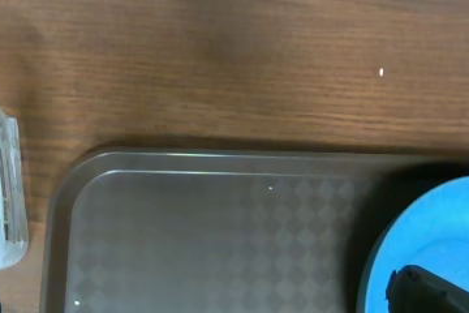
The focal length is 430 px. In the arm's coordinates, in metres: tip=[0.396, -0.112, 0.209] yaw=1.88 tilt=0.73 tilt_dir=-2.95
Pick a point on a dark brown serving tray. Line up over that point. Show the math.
Dark brown serving tray: at (209, 249)
Where the gripper would land: (154, 269)
Offset right in the picture ≈ 0.039 m
Offset up in the picture ≈ 0.015 m
Picture right, in the arm's axes = (cos(yaw), sin(yaw)) = (cos(1.88), sin(1.88)) = (-0.304, 0.953)
Picture up, in the arm's axes = (-sin(yaw), cos(yaw)) = (-0.953, -0.304)
Move = offset right × picture right + offset up × picture up = 0.039 × (-0.304, 0.953) + 0.015 × (-0.953, -0.304) = (-0.026, 0.033) m
New position = tip + move = (0.396, -0.112) + (-0.026, 0.033) = (0.370, -0.079) m
Length of the move = √((-0.026)² + 0.033²) = 0.042 m
Lined up to begin with (within 0.02 m)? 0.042 ≥ 0.02, so no
